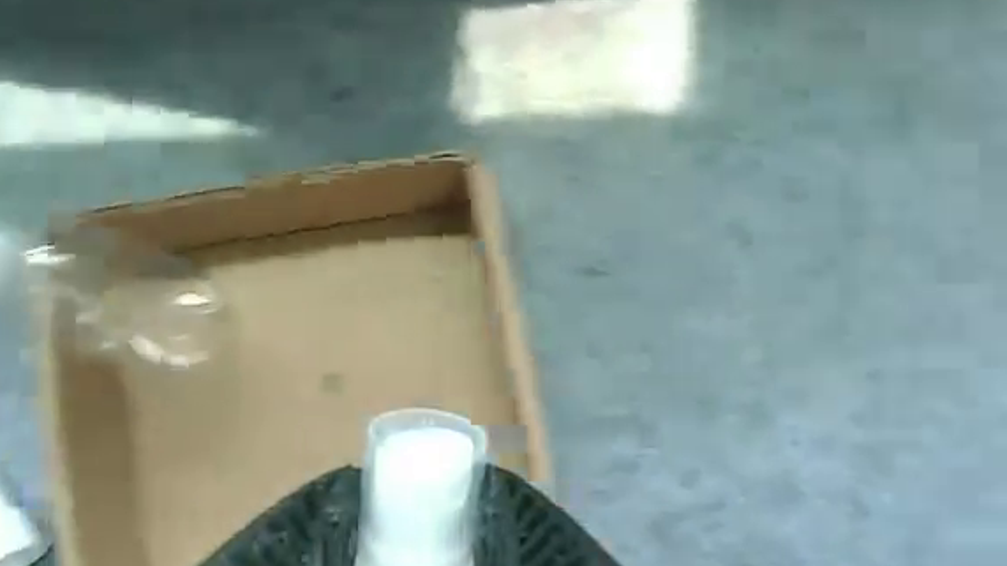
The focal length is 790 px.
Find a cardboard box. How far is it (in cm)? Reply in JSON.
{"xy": [362, 277], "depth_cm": 28.3}
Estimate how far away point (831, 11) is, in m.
0.274
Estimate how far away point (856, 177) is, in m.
0.269
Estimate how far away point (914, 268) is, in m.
0.265
